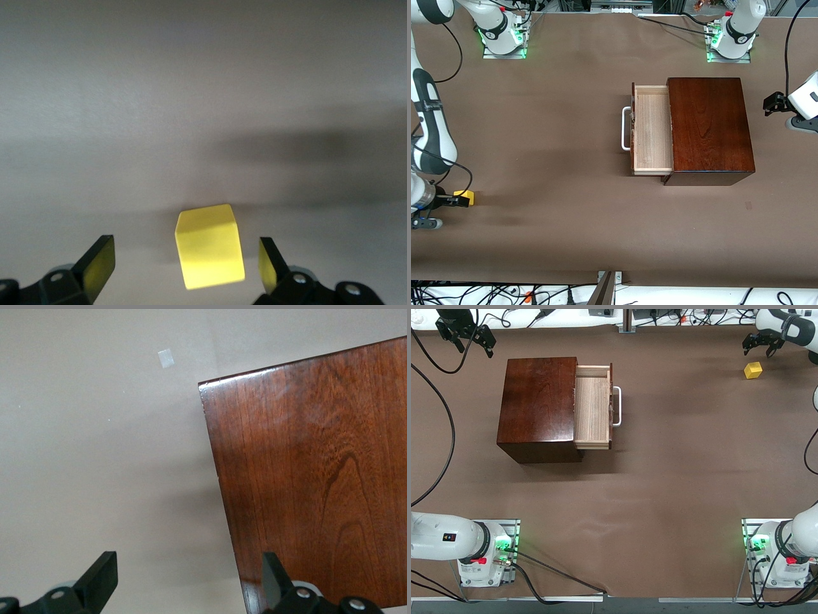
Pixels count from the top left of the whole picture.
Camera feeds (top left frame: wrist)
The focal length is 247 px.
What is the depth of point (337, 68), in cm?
22.5
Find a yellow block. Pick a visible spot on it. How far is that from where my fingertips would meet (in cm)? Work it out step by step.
Where the fingertips would meet: at (189, 242), depth: about 16.4 cm
Yellow block: at (210, 254), depth: about 19.2 cm
Ahead = object depth - fingertip depth = 19.2 - 16.4 = 2.8 cm
Right of the fingertips: about 1.5 cm
Down from the fingertips: about 1.9 cm
Straight-line distance = sqrt(ahead^2 + right^2 + down^2) = sqrt(2.8^2 + 1.5^2 + 1.9^2) = 3.7 cm
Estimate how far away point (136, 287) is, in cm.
24.8
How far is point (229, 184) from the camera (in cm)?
23.7
